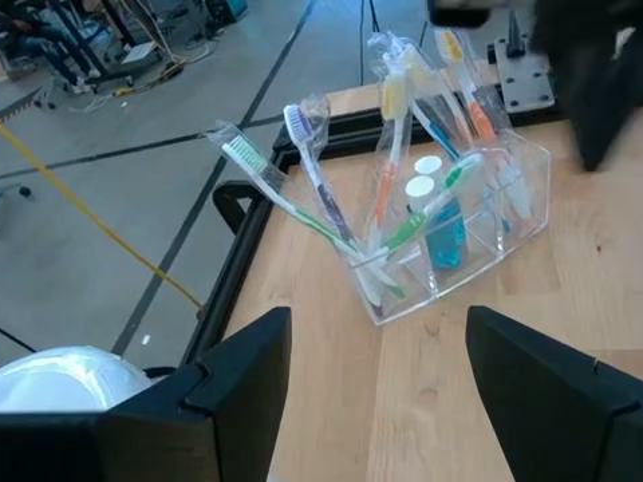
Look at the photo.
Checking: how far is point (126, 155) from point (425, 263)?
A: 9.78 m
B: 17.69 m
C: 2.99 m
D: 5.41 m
C

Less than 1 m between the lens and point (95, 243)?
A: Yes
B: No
B

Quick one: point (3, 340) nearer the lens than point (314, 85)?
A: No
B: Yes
B

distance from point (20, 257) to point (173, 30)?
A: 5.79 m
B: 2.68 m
B

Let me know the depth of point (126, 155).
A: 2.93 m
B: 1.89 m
A

